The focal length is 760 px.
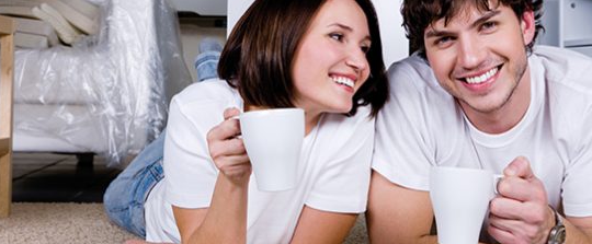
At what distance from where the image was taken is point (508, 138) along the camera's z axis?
1007 millimetres

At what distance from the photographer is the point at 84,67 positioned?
6.96ft

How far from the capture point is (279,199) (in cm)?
103

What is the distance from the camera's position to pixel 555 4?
2.14 meters

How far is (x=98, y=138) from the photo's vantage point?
2131 mm

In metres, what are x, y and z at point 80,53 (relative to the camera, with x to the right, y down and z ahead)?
(-0.60, -0.19, 2.14)

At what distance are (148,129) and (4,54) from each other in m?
0.48

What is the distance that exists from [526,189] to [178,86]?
5.80 feet

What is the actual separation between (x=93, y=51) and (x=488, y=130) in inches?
55.4

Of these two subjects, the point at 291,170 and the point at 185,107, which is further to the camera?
the point at 185,107

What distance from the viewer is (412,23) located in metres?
1.01

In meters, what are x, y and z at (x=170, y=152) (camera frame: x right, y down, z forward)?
(-0.17, 0.04, 1.03)

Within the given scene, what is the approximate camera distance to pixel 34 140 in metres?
2.10

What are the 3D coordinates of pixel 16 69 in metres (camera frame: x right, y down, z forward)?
(-0.76, -0.14, 2.10)

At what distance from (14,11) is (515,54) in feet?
5.42

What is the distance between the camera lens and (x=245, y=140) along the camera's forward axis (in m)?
0.69

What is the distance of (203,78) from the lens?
5.13 feet

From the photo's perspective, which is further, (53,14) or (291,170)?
(53,14)

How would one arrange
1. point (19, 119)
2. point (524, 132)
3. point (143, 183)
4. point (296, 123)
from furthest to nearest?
point (19, 119) > point (143, 183) > point (524, 132) > point (296, 123)

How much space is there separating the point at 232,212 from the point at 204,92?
9.4 inches

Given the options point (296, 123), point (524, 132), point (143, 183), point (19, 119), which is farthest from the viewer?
point (19, 119)

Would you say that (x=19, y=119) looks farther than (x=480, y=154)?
Yes

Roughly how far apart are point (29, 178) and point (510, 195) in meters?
2.30
